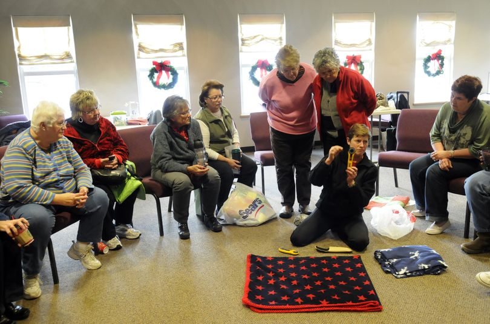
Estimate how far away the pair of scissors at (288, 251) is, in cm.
274.4
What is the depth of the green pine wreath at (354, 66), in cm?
689.8
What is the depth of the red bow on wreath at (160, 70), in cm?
614.1
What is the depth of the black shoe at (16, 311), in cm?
210.5
